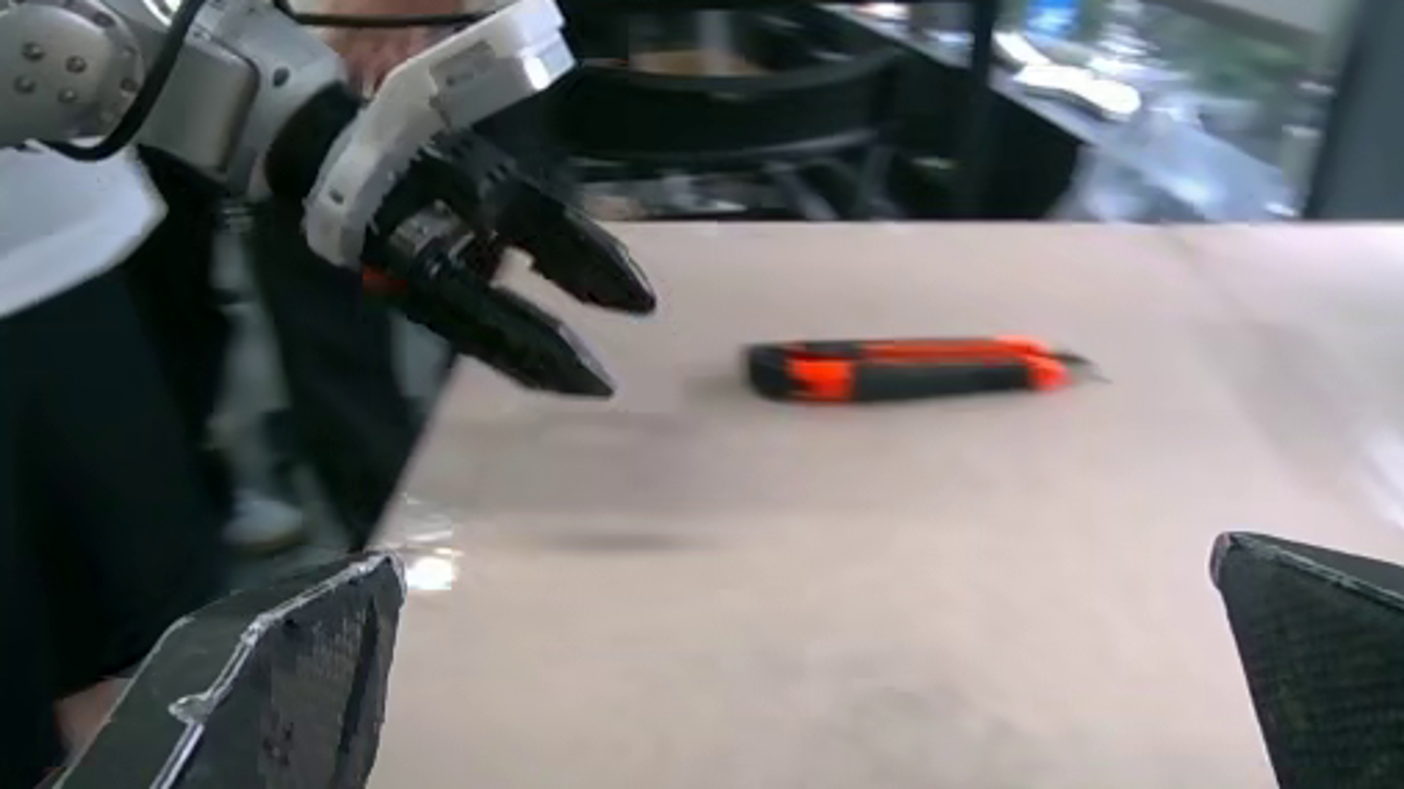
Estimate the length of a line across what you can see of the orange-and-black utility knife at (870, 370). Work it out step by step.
Actual span ≈ 15.4 cm
Opposite edges: (749, 375), (1087, 363)
Span in pixels = √((1087 - 749)² + (375 - 363)²) = 338 px
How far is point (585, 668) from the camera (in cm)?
33.2
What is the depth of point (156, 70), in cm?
34.8
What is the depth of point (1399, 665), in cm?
7.5
